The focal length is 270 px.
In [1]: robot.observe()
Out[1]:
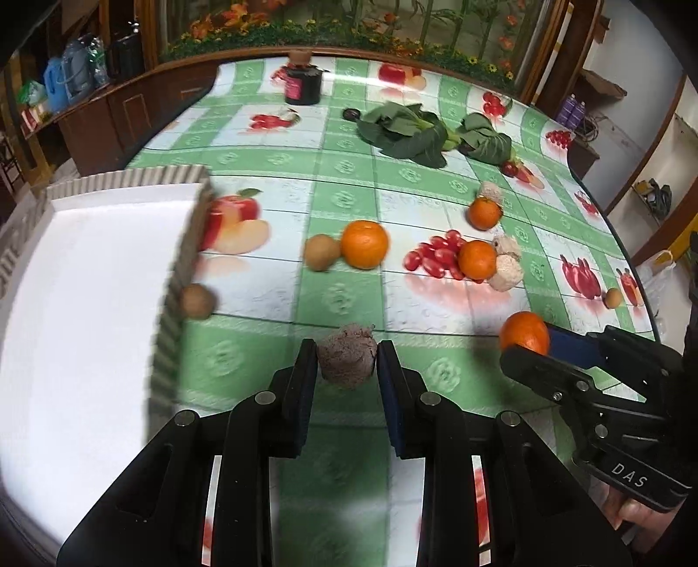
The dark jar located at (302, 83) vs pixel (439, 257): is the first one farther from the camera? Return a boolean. True
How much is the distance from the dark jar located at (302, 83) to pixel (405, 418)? ~420 mm
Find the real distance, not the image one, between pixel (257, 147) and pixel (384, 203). ~160 mm
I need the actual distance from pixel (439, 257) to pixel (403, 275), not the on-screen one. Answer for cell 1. ~40 mm
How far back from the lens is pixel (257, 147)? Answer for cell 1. ~263 mm
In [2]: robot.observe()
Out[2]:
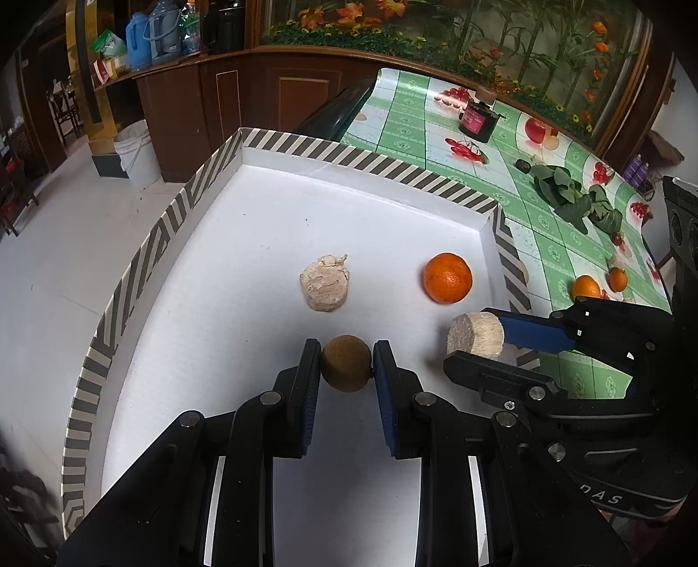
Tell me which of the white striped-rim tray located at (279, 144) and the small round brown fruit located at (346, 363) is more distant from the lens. The white striped-rim tray
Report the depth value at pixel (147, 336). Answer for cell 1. ~137 mm
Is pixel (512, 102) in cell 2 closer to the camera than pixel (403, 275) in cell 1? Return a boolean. False
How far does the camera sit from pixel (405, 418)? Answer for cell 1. ~73 mm
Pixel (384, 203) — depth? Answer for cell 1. ~234 mm
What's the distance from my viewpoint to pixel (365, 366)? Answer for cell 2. ~112 mm
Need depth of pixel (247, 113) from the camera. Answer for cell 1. ~315 mm
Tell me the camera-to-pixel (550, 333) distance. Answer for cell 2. ~109 mm
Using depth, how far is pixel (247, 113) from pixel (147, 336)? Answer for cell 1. ~335 mm
